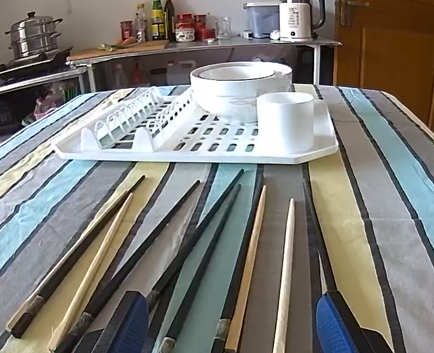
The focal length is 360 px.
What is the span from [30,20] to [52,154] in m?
1.329

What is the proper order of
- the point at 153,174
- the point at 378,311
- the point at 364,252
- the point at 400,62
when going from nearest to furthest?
the point at 378,311
the point at 364,252
the point at 153,174
the point at 400,62

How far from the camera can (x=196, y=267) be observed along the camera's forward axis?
258 millimetres

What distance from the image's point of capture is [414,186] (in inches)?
13.84

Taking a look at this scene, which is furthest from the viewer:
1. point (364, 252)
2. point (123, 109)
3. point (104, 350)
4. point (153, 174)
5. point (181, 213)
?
point (123, 109)

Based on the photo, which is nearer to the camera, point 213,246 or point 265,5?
point 213,246

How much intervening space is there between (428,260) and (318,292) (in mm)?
104

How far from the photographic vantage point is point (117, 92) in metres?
0.820

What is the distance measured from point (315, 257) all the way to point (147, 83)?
1.693 meters

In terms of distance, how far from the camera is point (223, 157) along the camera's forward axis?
39.5cm

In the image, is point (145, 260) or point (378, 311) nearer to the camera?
point (378, 311)

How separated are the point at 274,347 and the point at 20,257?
0.755 feet

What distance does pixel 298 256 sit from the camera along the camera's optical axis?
264 mm

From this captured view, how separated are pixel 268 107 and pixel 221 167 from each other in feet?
0.284

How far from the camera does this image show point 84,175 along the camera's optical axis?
41.8cm

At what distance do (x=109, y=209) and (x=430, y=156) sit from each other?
408 millimetres

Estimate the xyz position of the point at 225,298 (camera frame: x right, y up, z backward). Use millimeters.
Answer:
(6, -81, -228)

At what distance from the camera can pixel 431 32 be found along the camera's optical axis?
154.7cm

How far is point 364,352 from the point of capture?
76 mm

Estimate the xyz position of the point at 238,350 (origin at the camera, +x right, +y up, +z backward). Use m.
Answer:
(0.012, -0.101, -0.190)

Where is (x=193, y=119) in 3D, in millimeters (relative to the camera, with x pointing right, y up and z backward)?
(-38, 91, -563)

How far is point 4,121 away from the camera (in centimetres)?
155.3

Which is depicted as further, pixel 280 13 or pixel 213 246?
pixel 280 13
